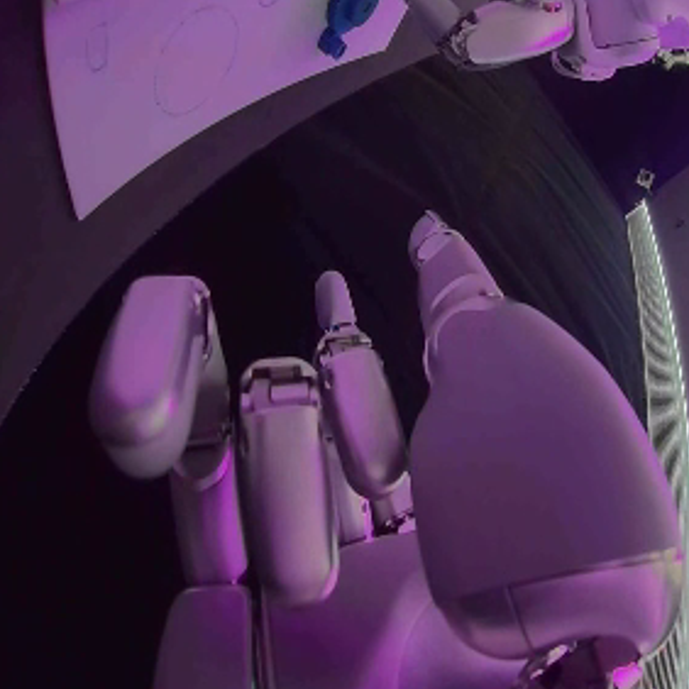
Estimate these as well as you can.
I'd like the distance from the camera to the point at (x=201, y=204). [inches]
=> About 12.1 inches.
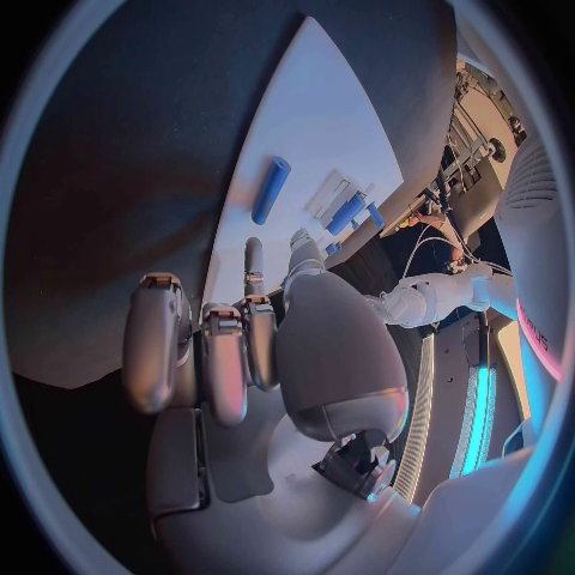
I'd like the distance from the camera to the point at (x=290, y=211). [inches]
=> About 7.0 inches.
